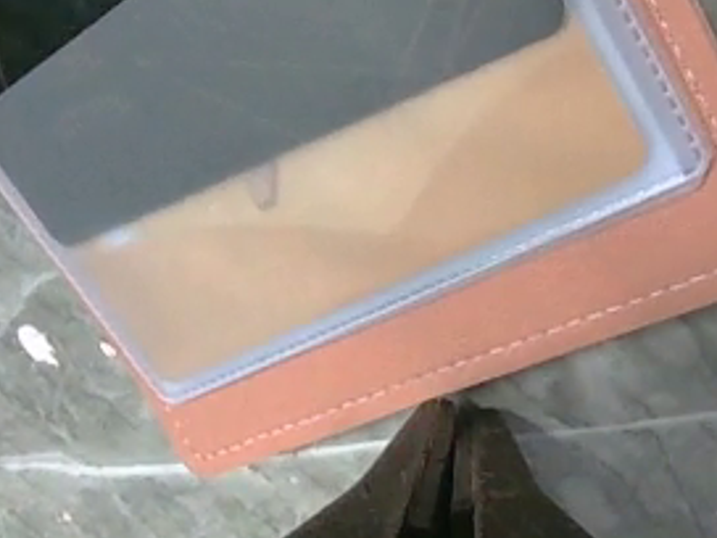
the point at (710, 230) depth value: 12 cm
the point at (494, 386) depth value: 15 cm
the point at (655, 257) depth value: 12 cm
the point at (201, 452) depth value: 17 cm
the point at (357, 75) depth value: 13 cm
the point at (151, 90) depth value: 14 cm
